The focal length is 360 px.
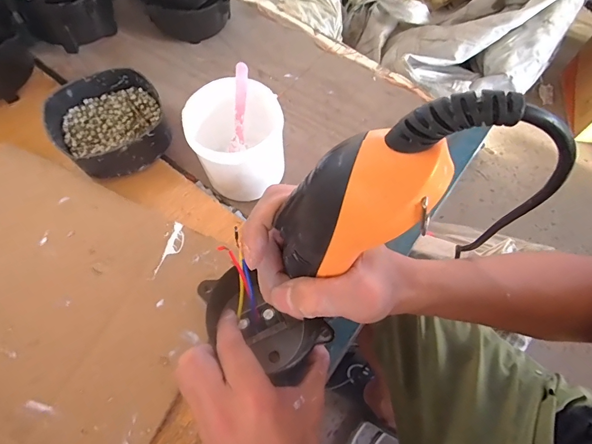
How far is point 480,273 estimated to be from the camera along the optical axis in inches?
11.11

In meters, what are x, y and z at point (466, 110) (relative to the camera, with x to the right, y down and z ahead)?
(0.053, -0.034, 0.108)

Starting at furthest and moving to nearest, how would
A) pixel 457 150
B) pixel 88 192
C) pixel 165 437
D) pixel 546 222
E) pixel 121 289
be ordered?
pixel 546 222
pixel 457 150
pixel 88 192
pixel 121 289
pixel 165 437

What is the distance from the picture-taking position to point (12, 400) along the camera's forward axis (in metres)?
0.342

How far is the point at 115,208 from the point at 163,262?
0.087 metres

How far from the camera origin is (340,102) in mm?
492

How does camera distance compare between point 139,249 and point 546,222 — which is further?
point 546,222

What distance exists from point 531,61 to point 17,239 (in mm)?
1374

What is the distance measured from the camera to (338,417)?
1035 mm

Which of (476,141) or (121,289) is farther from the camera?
(476,141)

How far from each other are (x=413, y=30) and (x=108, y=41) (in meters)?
1.080

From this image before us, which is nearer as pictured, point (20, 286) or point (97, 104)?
point (20, 286)

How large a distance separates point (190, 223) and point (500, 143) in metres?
1.456

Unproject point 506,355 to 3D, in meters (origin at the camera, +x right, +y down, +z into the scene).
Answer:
(0.311, 0.195, 0.527)

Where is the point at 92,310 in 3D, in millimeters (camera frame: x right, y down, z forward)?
(-194, 84, 363)

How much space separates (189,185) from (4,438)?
278 mm

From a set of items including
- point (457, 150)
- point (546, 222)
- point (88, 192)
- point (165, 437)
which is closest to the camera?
point (165, 437)

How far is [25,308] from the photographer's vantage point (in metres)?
0.366

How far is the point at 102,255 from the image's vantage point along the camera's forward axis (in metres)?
0.387

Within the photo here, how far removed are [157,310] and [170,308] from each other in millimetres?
12

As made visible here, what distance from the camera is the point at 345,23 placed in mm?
1416

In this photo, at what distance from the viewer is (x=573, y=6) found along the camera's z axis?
3.806 feet

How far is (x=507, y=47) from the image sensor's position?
45.52 inches
